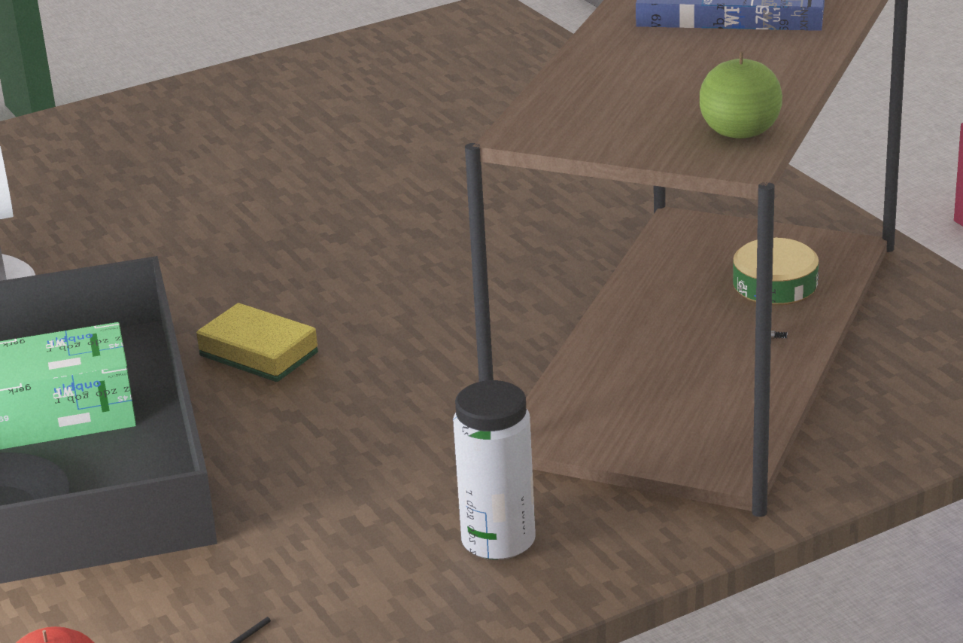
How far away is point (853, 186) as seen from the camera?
4.15 metres

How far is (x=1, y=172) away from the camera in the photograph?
2.07 meters

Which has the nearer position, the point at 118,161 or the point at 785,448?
the point at 785,448

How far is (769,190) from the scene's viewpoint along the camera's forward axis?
5.420 feet

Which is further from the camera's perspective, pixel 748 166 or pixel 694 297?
pixel 694 297

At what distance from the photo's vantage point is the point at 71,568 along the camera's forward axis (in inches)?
70.73

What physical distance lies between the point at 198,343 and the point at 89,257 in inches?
10.31

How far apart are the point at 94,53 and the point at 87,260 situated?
108.15 inches

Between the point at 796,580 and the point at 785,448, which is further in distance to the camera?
the point at 796,580

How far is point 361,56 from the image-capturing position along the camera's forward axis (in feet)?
8.90

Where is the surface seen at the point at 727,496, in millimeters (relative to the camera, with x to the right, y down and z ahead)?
(214, 152, 1824)

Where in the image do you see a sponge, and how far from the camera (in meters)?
[257, 342], 2.052 meters

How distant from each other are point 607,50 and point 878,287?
1.416 feet

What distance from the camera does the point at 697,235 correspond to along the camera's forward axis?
2226 millimetres

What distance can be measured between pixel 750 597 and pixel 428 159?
3.175ft

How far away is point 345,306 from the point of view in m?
2.16

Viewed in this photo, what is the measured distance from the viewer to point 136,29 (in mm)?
5033

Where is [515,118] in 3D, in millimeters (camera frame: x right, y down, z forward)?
(29, -173, 1787)
